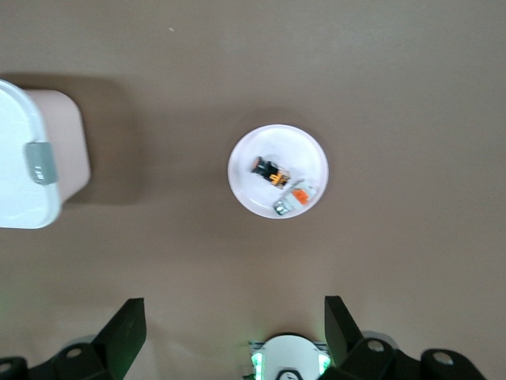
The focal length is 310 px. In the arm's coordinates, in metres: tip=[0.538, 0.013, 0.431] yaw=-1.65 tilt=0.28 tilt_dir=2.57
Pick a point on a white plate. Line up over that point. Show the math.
White plate: pixel (285, 146)
Where the gripper would land: (277, 141)
Error right in the picture ≈ 0.016 m
Error up in the picture ≈ -0.009 m
Picture right, in the arm's axes = (cos(yaw), sin(yaw)) = (cos(-1.65), sin(-1.65)) = (-0.079, -0.997)
Picture up, in the arm's axes = (-sin(yaw), cos(yaw)) = (0.997, -0.079)
Move = error right * picture right + error up * picture up = 0.016 * (-0.079, -0.997) + (-0.009) * (0.997, -0.079) = (-0.010, -0.015) m
Goal = tip + move = (0.538, 0.013) + (-0.010, -0.015) = (0.528, -0.002) m
Length of the move = sqrt((-0.010)^2 + (-0.015)^2) = 0.018 m
Lined up to begin with (within 0.02 m)? 0.018 < 0.02, so yes
